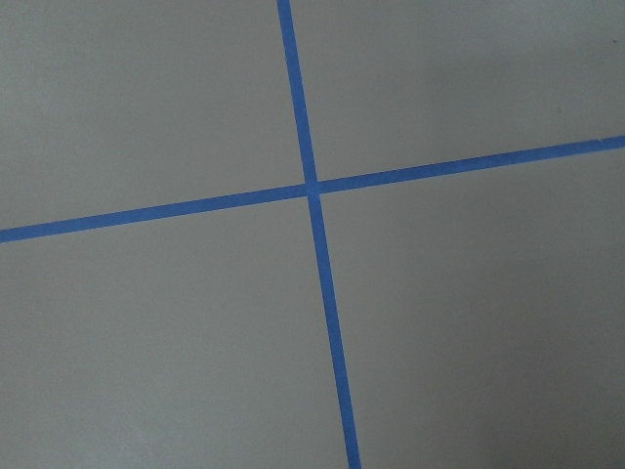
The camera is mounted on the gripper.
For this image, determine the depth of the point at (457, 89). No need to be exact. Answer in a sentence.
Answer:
The camera is separated from the point at (457, 89) by 0.36 m.
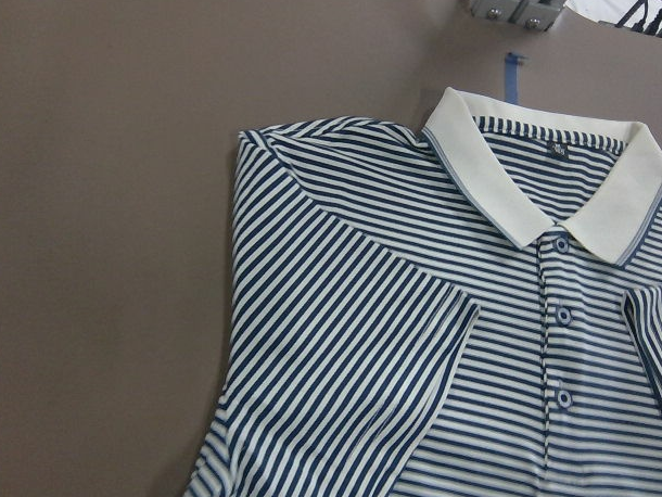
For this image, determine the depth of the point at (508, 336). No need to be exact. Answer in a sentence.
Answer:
The camera is separated from the point at (508, 336) by 0.30 m.
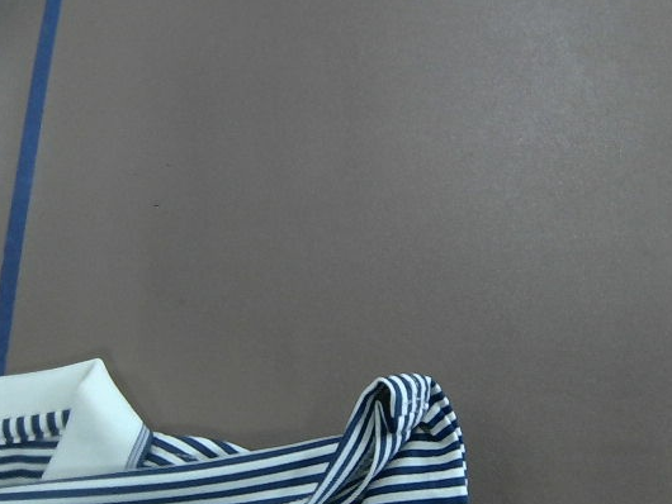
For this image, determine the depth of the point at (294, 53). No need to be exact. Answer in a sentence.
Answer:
The camera is separated from the point at (294, 53) by 0.29 m.
